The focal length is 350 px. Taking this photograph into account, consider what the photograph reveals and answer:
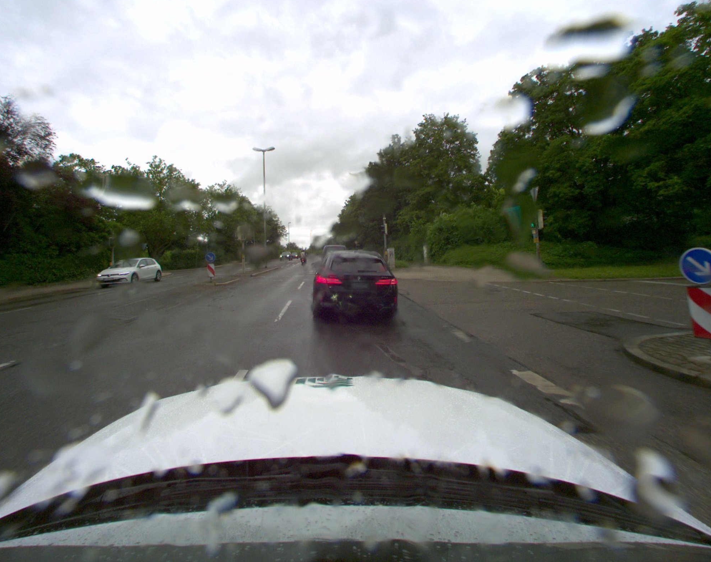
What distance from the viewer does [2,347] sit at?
5.34 metres

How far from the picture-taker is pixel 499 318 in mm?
7782

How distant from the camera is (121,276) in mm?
16858

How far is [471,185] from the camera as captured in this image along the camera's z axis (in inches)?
1292

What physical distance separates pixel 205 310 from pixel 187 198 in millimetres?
31994

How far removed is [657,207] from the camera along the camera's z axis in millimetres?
26613

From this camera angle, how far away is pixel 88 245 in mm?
19607

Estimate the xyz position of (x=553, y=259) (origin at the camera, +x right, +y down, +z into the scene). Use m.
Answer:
(11.50, -1.35, 21.82)

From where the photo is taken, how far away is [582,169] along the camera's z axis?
73.8ft

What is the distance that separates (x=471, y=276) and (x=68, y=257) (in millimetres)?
21723

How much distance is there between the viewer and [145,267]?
59.9ft

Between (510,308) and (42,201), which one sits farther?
(42,201)

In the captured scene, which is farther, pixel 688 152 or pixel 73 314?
pixel 688 152

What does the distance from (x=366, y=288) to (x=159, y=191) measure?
43769 mm

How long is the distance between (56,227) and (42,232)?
78 centimetres

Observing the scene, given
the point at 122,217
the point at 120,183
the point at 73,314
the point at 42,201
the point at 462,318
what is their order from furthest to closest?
the point at 120,183 > the point at 122,217 > the point at 42,201 > the point at 73,314 > the point at 462,318

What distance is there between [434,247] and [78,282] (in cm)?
2334

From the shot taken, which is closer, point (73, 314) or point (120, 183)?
point (73, 314)

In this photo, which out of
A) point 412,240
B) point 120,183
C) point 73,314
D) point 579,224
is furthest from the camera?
point 120,183

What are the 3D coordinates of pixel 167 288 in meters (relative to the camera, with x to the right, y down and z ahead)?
(-8.01, 0.33, 14.03)

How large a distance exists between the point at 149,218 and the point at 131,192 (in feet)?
27.7

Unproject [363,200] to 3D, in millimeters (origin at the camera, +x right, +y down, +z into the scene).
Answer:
(829, -10589, 45299)

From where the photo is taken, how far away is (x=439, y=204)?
32733 mm
